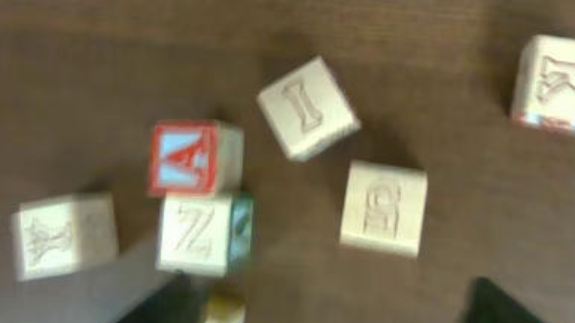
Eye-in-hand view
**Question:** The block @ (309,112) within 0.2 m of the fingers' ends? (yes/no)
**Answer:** yes

